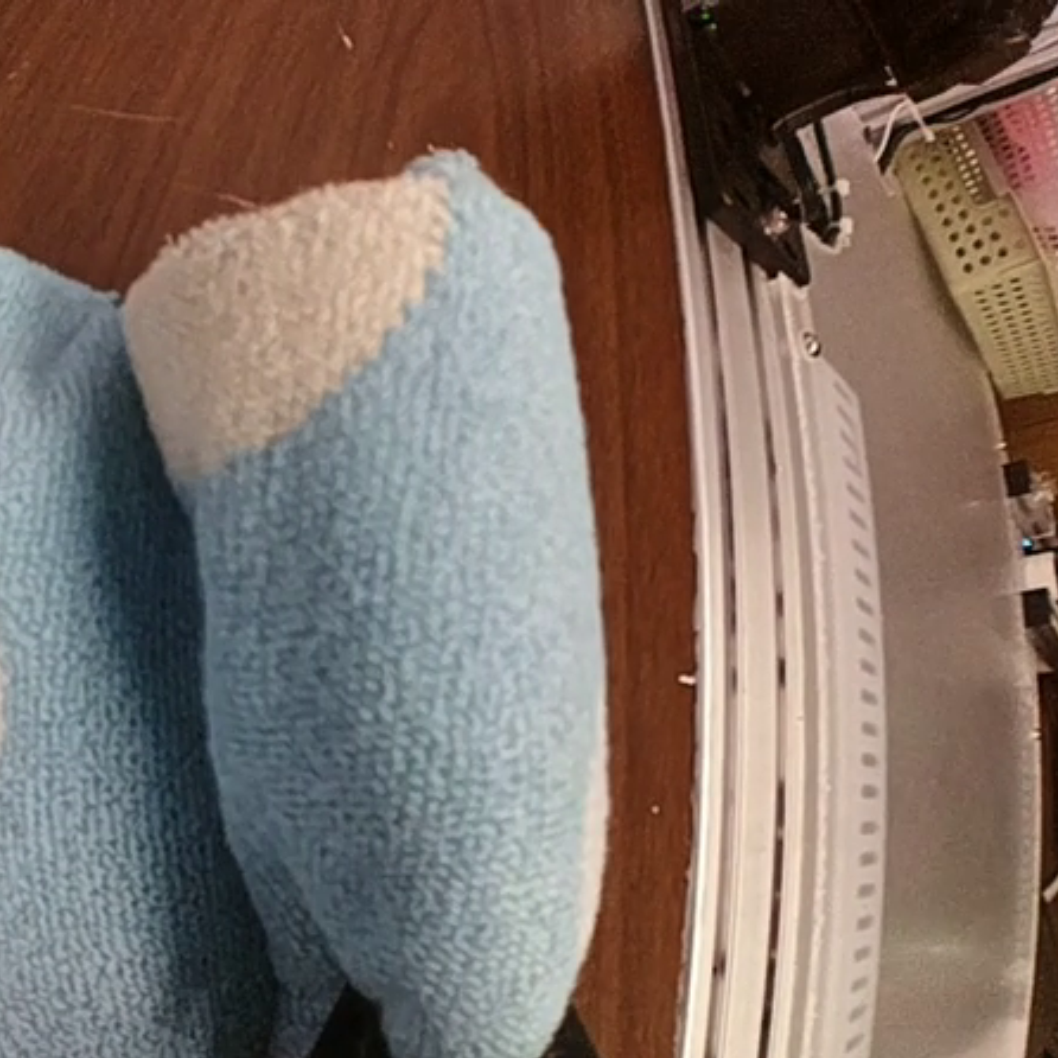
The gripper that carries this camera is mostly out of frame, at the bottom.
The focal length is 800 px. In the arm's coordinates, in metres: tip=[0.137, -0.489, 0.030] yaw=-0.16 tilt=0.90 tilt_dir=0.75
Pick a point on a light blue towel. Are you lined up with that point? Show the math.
Light blue towel: at (36, 734)
Where the gripper would land if lowered straight down: (348, 969)
Gap right in the image ~ -0.051 m
Gap up in the image ~ 0.033 m
Image right, in the arm's axes = (cos(yaw), sin(yaw)) = (cos(-0.16), sin(-0.16)) = (0.987, -0.159)
Image up, in the arm's axes = (-sin(yaw), cos(yaw)) = (0.159, 0.987)
Move = gap right * image right + gap up * image up = -0.051 * (0.987, -0.159) + 0.033 * (0.159, 0.987) = (-0.045, 0.041) m
New position = tip + move = (0.137, -0.489) + (-0.045, 0.041) = (0.092, -0.448) m
Distance to move = sqrt((-0.045)**2 + 0.041**2) = 0.061 m
Lined up (within 0.02 m)? 0.061 >= 0.02, so no
